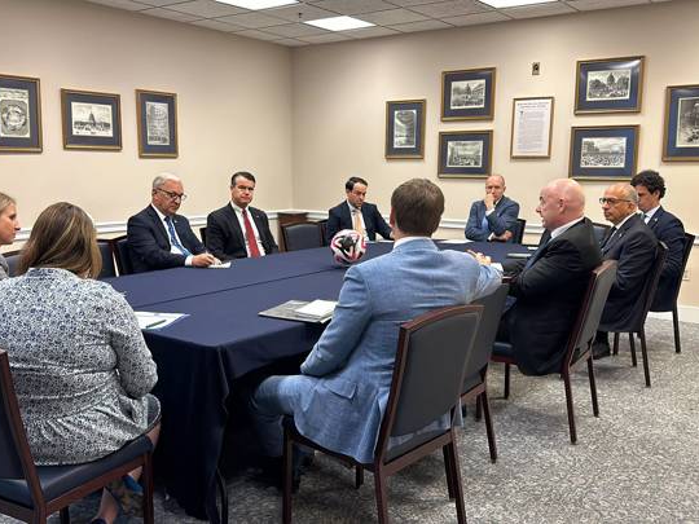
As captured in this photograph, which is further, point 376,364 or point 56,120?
point 56,120

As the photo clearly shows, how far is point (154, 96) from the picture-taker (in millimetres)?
6155

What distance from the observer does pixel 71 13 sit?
5417 mm

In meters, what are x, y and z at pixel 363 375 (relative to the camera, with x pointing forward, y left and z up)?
(2.02, -0.04, -0.35)

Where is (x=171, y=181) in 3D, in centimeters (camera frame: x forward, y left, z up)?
(416, 114, 51)

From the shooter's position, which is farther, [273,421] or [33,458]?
[273,421]

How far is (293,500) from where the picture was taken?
8.28ft

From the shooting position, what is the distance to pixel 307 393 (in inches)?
83.9

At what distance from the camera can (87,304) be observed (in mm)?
1744

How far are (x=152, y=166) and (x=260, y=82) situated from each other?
1819 mm

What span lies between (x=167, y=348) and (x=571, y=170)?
4826mm

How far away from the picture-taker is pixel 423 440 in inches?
86.1

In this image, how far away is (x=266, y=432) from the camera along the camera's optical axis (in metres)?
2.58

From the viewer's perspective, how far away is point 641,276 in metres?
3.86

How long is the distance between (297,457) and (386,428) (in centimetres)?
75

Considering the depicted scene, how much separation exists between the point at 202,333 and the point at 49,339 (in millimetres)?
629

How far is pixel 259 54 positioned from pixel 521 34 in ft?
9.30

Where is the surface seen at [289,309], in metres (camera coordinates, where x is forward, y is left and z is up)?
(2.62, 0.24, -0.19)

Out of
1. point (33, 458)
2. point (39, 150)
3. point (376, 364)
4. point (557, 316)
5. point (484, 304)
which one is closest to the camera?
point (33, 458)

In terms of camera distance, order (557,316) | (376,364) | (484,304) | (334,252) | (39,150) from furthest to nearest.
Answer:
(39,150) → (334,252) → (557,316) → (484,304) → (376,364)

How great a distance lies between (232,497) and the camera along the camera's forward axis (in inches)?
100

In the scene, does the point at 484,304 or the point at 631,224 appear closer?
the point at 484,304

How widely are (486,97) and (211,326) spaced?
4851 millimetres
